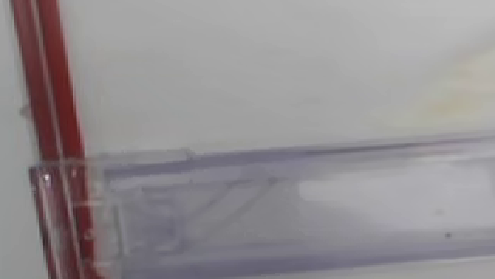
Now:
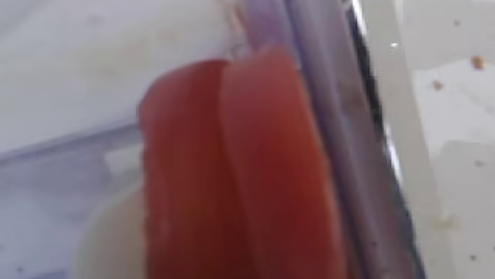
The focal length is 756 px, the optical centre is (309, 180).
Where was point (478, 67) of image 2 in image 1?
out of view
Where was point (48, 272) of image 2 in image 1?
[472, 239]
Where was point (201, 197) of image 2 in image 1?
out of view
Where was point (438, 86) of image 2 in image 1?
out of view
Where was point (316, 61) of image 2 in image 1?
out of view
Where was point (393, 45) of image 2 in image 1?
out of view
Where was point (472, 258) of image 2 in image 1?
out of view
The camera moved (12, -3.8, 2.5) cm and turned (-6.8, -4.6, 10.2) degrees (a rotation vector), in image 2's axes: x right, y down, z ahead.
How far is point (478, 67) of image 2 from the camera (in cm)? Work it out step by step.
Match in image 1: out of view, so can't triangulate
Depth by eye ≈ 15.6 cm
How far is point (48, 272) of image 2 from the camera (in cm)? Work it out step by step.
Match in image 1: (472, 239)
Lens distortion: small
Corrected for the turn = (472, 239) rotated by (6.8, 4.6, -10.2) degrees = (537, 114)
Disparity in x = 537 - 48 = 489 px
Pixels from centre = 537 - 309 = 228 px
Depth = (focal length × move right - pixels from centre × move ahead) / disparity = (756 × 12 - 228 × 2.5) / 489 = (9072 - 570) / 489 = 8502 / 489 = 17.4 cm
